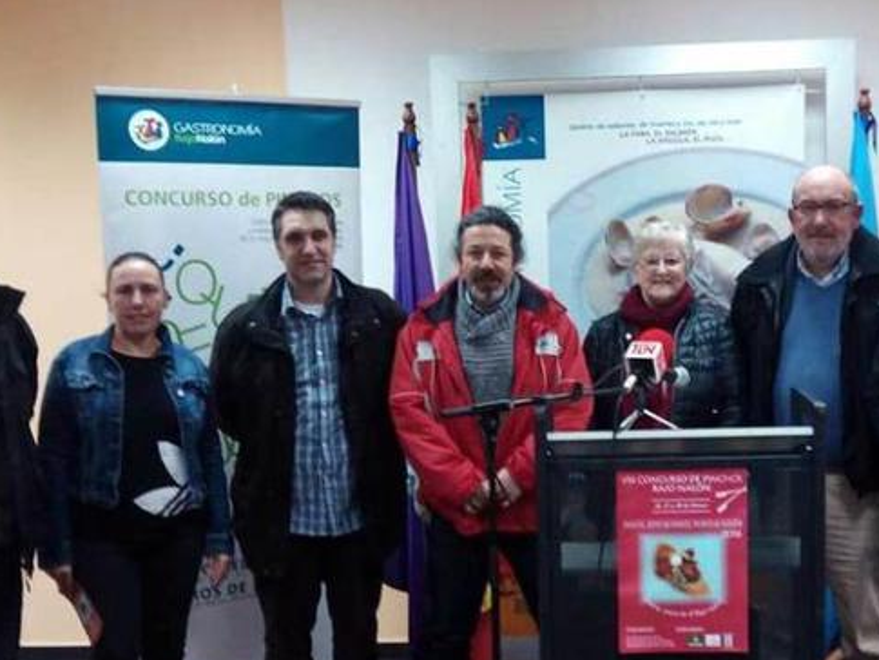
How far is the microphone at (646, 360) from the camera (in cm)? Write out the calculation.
Opposite edges: (650, 328), (650, 385)
Physical span across the line of sight ≈ 12.0 cm
Apparent span = 385 − 328 = 57 px
Focal length ≈ 1100 px
Depth = focal length × physical span / apparent span = 1100 × 12.0 / 57 = 231.6 cm
